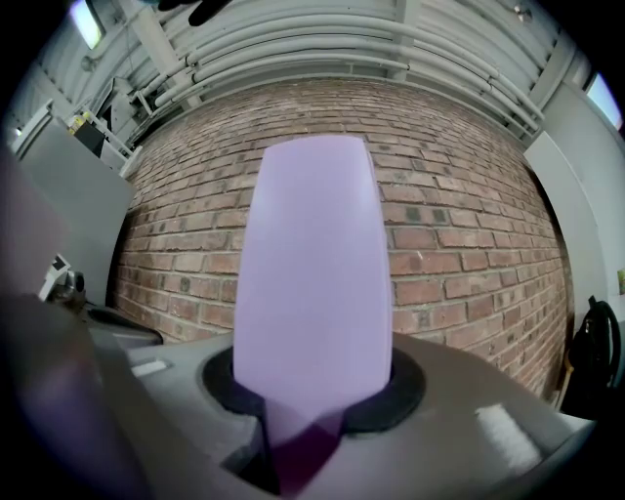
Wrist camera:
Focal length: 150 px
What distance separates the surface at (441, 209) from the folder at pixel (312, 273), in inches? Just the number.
17.0
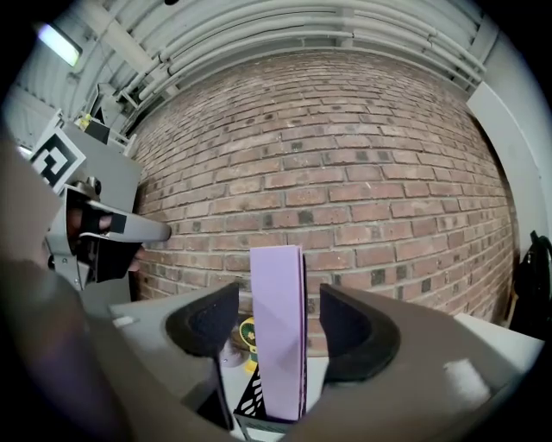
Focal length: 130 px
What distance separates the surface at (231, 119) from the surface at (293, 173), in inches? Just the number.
16.5
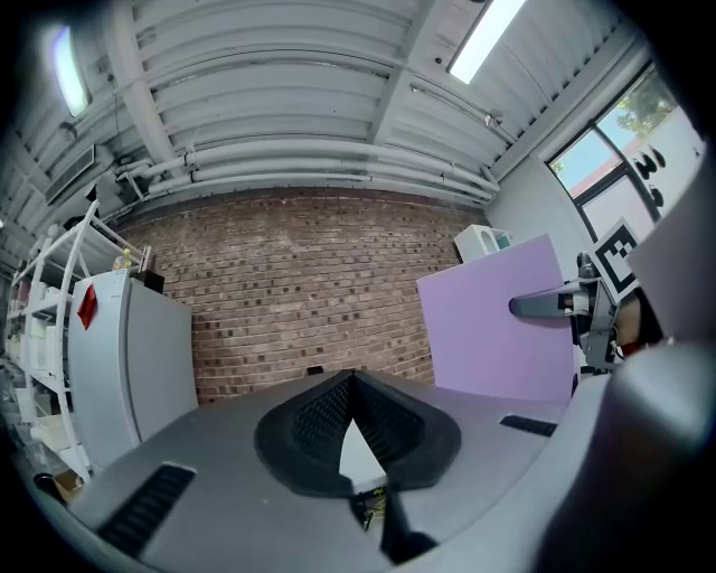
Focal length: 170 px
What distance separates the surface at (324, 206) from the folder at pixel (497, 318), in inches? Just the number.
58.5
